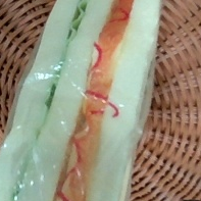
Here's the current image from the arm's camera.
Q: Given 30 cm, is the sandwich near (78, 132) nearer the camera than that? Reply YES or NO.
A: YES
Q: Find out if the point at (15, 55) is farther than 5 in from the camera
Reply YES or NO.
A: YES
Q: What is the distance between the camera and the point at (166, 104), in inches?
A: approx. 9.1 in
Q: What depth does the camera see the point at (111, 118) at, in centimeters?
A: approx. 15.3 cm
